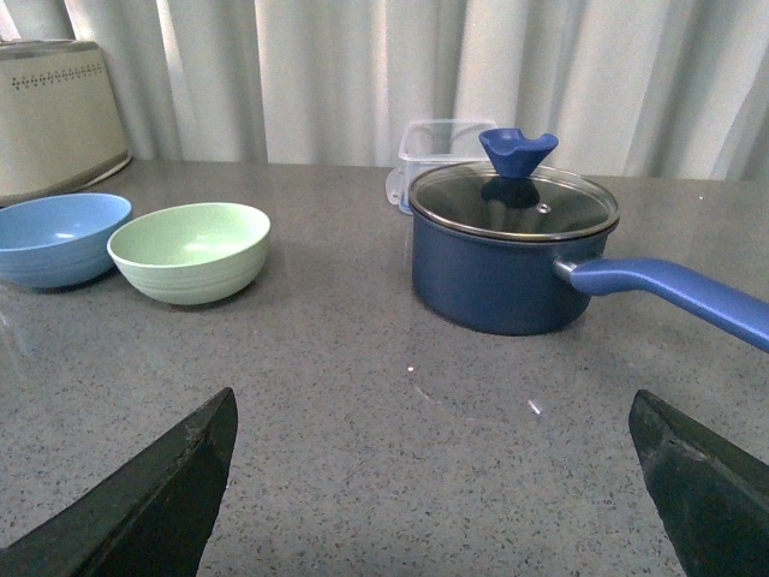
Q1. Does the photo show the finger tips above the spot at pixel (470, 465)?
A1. Yes

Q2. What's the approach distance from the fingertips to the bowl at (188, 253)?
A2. 0.343 metres

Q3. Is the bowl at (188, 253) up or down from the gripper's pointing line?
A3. Down

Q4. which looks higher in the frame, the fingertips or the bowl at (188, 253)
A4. The bowl at (188, 253)

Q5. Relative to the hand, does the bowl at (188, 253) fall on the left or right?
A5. Left

